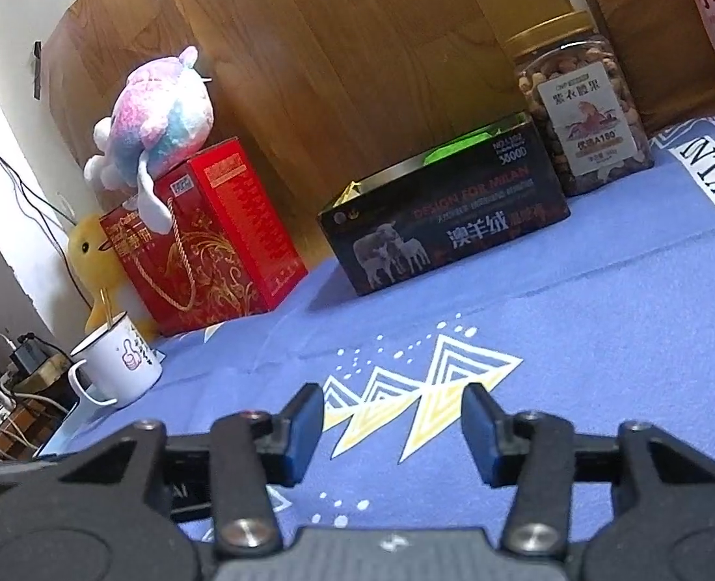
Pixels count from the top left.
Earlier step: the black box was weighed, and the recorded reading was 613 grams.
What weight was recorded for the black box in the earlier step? 613 grams
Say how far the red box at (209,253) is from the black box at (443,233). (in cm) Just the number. 28.1
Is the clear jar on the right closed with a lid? Yes, it has a lid.
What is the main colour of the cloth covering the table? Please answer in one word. Blue
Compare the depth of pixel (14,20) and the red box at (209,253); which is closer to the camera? red box at (209,253)
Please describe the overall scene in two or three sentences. A two-fingered gripper is open above a cloth-covered table decorated with triangular patterns. Towards the back stand a red gift box with a plush toy on it, a black box with printed lettering, and a clear jar of food. A mug and a yellow plush toy are on the left, and a wooden surface is visible behind the items.
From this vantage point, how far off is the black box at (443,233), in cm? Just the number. 39.0
